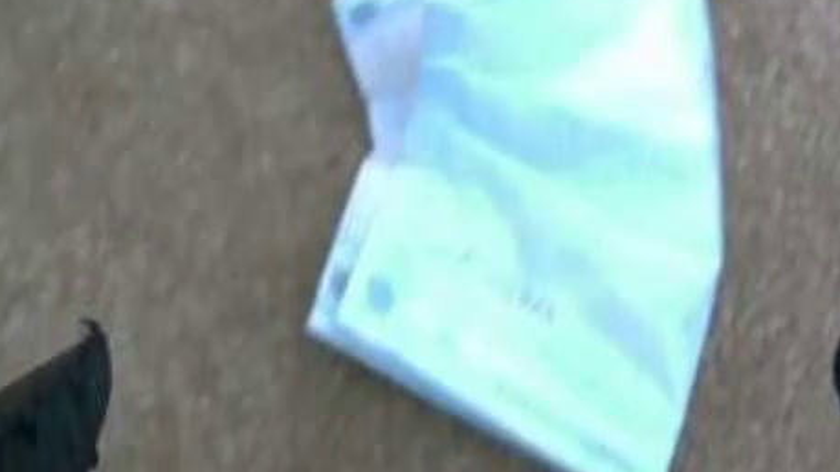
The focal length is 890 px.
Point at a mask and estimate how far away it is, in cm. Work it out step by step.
Position in the image: (541, 153)
Endpoints: (371, 134), (722, 163)
Apparent span = sqrt((722 - 371)^2 + (163 - 134)^2) = 352 px
Physical span ≈ 8.6 cm
Depth = focal length * physical span / apparent span = 890 * 8.6 / 352 = 21.7 cm
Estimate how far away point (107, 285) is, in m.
0.230
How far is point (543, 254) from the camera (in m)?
0.209
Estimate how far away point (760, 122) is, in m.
0.227
